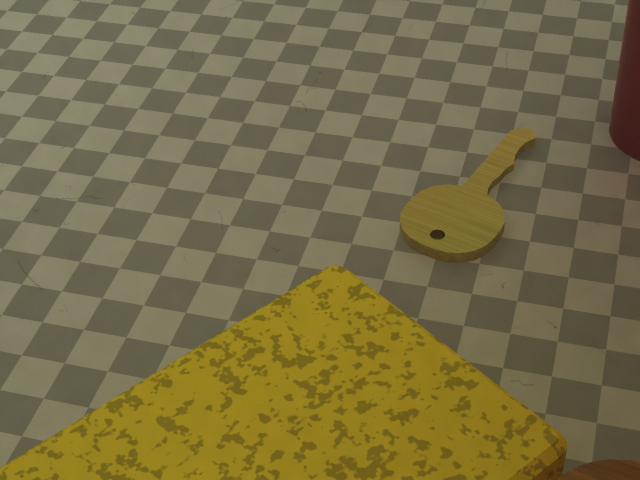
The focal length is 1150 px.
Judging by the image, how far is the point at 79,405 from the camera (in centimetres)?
27.0

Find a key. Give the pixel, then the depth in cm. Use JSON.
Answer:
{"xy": [463, 208], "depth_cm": 31.2}

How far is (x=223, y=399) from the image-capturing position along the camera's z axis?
0.228m

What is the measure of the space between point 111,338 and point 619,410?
0.124m

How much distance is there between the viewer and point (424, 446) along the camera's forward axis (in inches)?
8.57

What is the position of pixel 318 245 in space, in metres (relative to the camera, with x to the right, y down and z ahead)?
(0.000, 0.001, 0.309)

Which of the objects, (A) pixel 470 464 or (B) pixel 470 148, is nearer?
(A) pixel 470 464

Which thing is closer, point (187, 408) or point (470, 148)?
point (187, 408)

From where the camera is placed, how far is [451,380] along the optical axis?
0.753 feet

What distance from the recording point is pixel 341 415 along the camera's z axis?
8.82 inches

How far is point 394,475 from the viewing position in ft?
0.699

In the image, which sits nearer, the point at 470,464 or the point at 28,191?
the point at 470,464

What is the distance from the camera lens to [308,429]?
222 mm

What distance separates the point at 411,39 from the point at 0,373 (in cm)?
18.0

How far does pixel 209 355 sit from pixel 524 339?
3.32 inches

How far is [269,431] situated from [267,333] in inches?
1.03

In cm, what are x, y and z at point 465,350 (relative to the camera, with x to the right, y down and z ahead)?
(3.5, 2.7, 27.8)

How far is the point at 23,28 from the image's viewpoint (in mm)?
398
